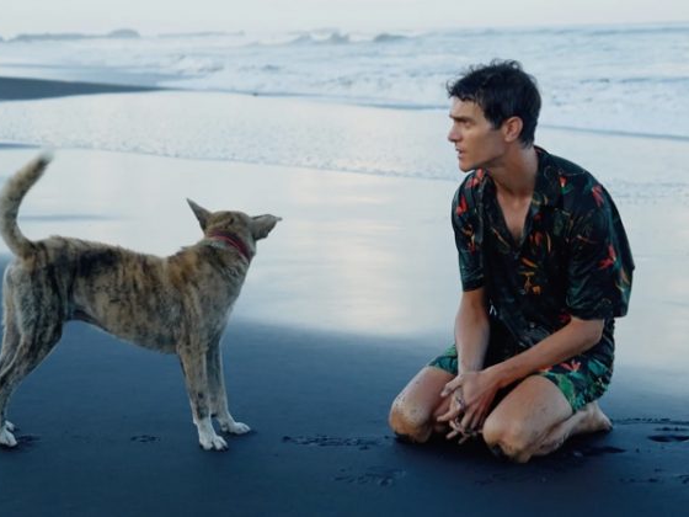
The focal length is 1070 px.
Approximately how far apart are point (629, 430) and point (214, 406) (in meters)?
1.69

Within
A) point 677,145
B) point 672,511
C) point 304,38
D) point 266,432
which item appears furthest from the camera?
point 304,38

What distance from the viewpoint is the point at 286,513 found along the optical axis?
3.48 meters

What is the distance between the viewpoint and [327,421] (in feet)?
14.5

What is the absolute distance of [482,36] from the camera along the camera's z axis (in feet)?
147

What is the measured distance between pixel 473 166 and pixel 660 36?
1255 inches

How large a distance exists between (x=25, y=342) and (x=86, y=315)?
10.6 inches

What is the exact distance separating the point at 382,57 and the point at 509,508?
113 ft

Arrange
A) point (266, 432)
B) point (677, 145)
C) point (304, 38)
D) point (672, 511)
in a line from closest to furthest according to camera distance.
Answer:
point (672, 511)
point (266, 432)
point (677, 145)
point (304, 38)

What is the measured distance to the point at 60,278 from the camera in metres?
3.99

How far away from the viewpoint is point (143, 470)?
3.82 m

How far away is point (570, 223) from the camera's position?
13.1 ft

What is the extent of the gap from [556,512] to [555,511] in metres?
0.01

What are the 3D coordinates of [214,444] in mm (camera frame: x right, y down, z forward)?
(-497, 714, 4078)

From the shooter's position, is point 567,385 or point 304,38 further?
point 304,38

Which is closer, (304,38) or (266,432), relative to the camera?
(266,432)

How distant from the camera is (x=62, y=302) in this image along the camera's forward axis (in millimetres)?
4017

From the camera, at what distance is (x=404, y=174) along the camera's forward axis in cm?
1161

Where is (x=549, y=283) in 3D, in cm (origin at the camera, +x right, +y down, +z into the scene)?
(79, 10, 415)

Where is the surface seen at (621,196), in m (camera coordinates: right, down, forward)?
(2.58, -0.58, 9.98)

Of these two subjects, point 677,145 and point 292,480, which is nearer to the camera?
point 292,480

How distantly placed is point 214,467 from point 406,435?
2.57 feet

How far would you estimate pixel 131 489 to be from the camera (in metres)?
3.64
